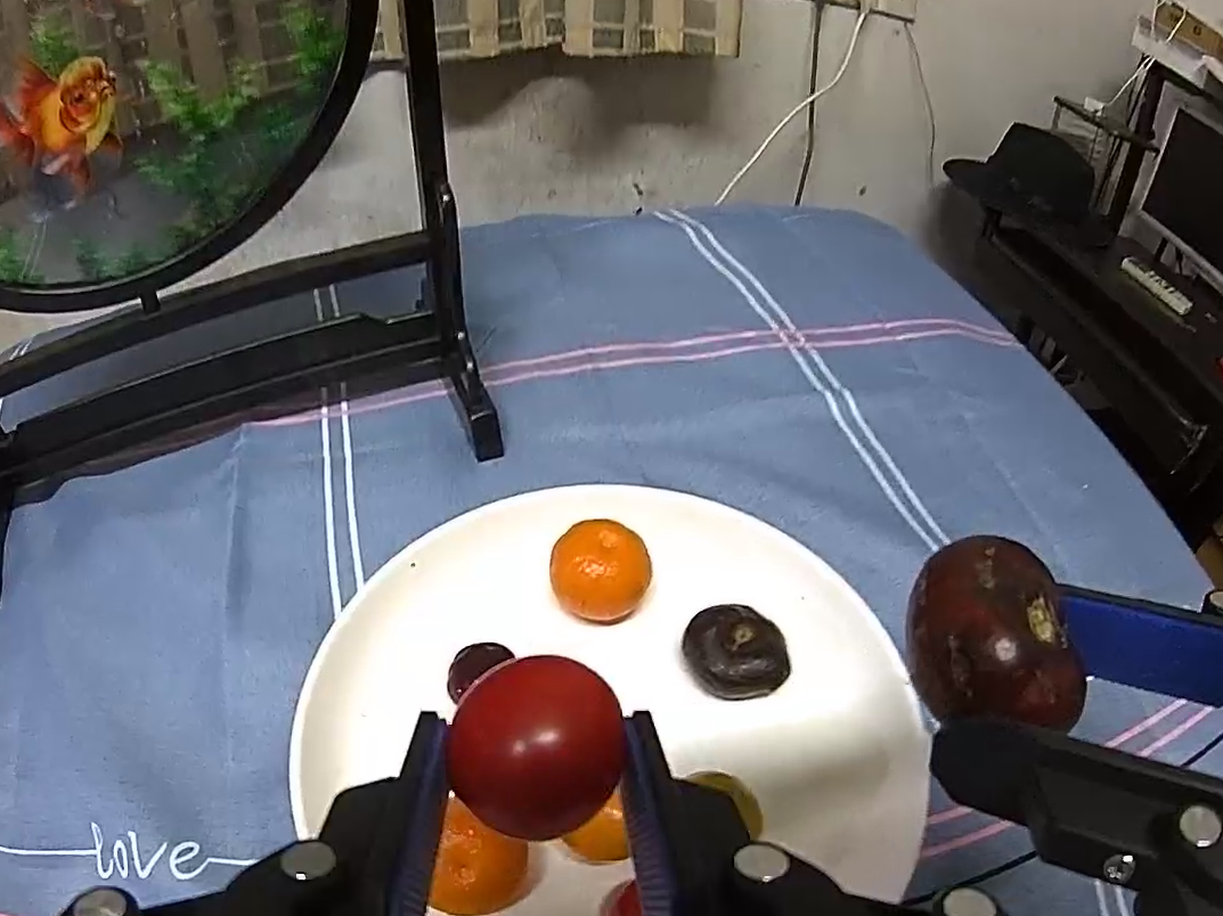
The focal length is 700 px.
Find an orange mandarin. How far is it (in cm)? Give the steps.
Location: (601, 572)
Edges: (600, 518), (600, 624)
Size in pixels = 624 − 518 = 106 px
Physical size ≈ 4.6 cm
Distance = focal length × physical size ÷ size in pixels = 700 × 4.6 ÷ 106 = 30.4 cm
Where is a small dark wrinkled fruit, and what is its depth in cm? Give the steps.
Location: (734, 652)
Edges: (725, 604), (744, 699)
Size in pixels = √((744 − 725)² + (699 − 604)²) = 97 px
Physical size ≈ 4.2 cm
Distance = focal length × physical size ÷ size in pixels = 700 × 4.2 ÷ 97 = 30.3 cm
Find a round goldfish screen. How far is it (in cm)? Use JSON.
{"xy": [99, 57], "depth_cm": 22.1}
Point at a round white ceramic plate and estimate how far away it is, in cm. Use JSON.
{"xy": [373, 672], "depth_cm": 29.2}
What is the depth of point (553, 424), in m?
0.413
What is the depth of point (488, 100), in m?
0.856
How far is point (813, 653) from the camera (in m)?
0.297
